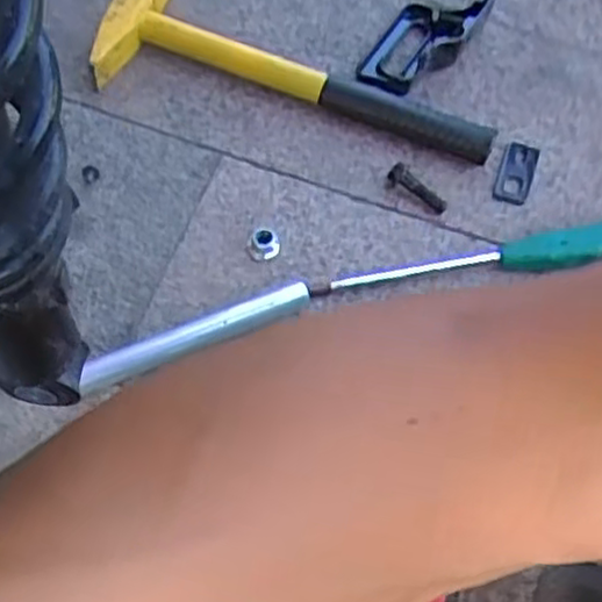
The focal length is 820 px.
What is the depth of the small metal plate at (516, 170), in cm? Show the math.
Edges: (525, 144), (506, 203)
Physical size ≈ 4.6 cm
Apparent size = sqrt((525 - 506)^2 + (203 - 144)^2) = 62 px
Depth = focal length * physical size / apparent size = 820 * 4.6 / 62 = 60.8 cm
